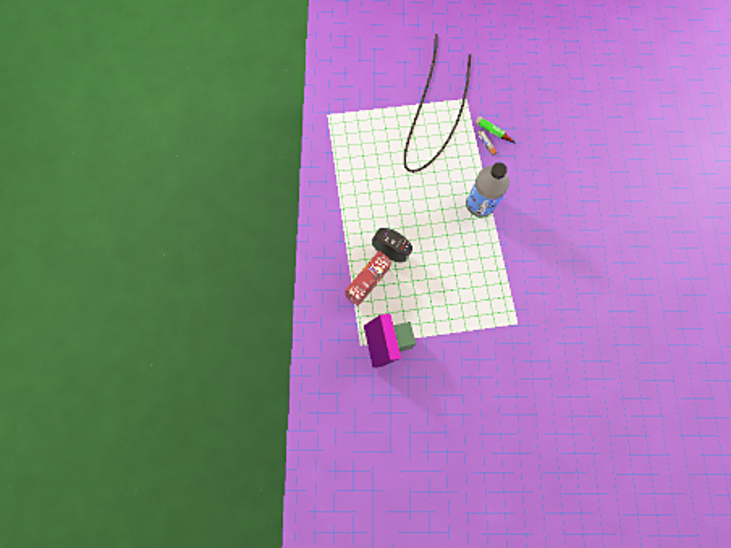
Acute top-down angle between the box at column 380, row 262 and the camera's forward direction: 35 deg
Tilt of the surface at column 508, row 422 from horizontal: 0 deg
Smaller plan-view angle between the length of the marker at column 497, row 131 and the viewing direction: 58 deg
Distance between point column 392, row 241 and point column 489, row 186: 8.8 inches
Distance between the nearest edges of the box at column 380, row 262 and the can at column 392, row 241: 0.5 inches
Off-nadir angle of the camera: 17 deg
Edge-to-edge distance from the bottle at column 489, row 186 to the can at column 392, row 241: 6.7 inches
